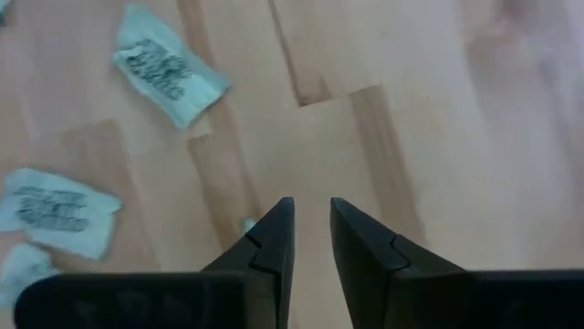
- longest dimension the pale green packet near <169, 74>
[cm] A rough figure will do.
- 6 cm
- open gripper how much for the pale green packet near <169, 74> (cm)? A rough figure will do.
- 3 cm
